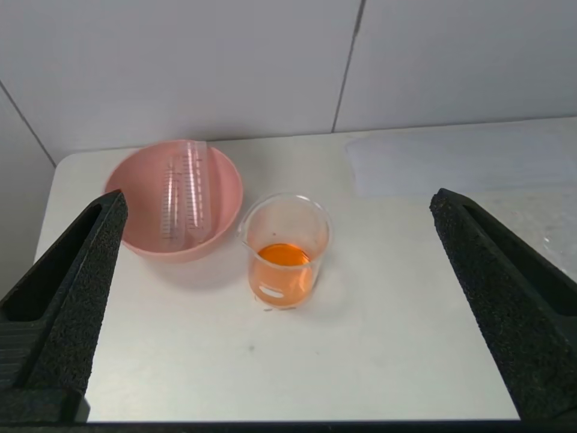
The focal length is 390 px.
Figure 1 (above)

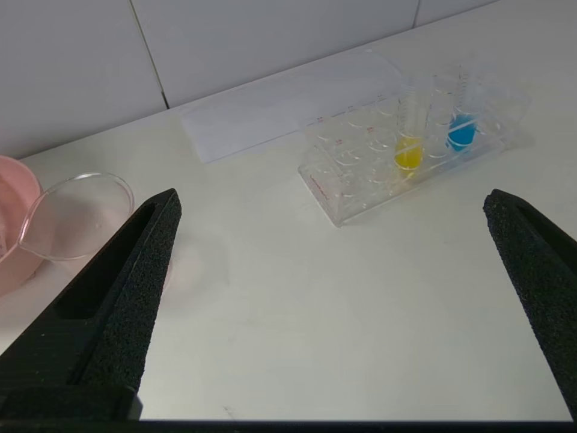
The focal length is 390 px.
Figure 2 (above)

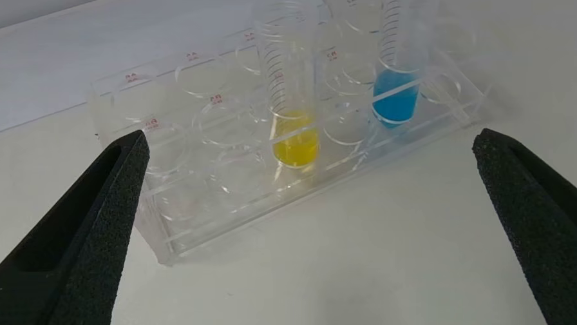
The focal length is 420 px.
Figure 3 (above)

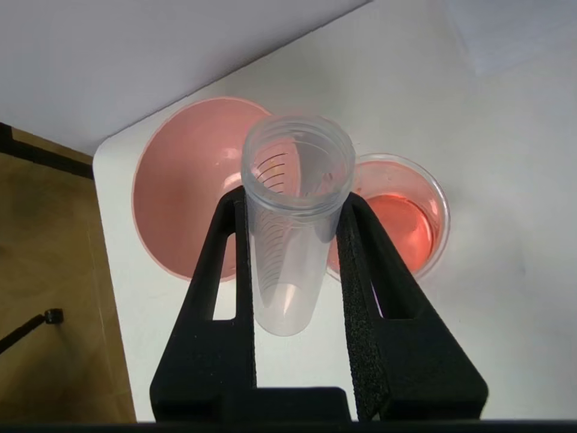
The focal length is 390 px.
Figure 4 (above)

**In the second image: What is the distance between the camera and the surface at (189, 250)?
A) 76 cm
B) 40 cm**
B

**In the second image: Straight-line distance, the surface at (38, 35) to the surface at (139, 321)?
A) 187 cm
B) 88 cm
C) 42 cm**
C

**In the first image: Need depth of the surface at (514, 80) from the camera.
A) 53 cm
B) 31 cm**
A

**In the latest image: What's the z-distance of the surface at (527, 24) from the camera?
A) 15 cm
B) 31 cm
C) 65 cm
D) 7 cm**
B

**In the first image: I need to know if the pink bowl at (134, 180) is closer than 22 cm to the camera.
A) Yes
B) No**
B

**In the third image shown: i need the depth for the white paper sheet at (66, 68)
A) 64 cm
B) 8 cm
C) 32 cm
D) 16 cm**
C

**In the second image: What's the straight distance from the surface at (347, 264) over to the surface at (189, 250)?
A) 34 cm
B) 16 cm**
B

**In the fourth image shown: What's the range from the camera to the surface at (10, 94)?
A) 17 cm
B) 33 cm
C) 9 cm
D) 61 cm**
B

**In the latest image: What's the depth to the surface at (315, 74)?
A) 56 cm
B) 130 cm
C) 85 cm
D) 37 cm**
D

